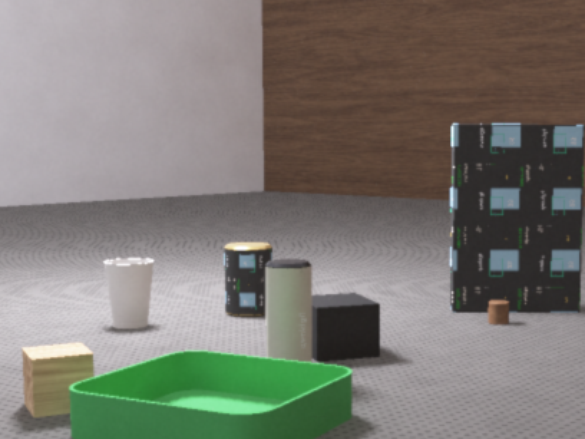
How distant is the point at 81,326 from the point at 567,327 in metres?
0.715

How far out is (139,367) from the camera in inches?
41.10

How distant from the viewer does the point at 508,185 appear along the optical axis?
154.4 cm

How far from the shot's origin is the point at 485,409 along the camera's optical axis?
100.5 centimetres

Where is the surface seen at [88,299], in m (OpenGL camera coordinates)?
(-0.347, -0.137, -1.753)

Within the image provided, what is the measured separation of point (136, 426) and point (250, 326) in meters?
0.586

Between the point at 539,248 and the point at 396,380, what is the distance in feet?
1.689

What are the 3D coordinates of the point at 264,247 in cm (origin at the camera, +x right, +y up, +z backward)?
(-4.2, -4.3, -155.3)

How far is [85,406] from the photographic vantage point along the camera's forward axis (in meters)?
0.929

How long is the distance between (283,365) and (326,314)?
0.649 ft

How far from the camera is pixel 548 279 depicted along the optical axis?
1.550 meters

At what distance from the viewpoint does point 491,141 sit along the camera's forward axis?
5.056 feet

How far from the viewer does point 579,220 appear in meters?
1.538

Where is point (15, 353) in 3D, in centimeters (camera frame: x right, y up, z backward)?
(-35.3, -17.3, -132.3)

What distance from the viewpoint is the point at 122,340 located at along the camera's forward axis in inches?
54.83

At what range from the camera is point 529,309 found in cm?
155.7
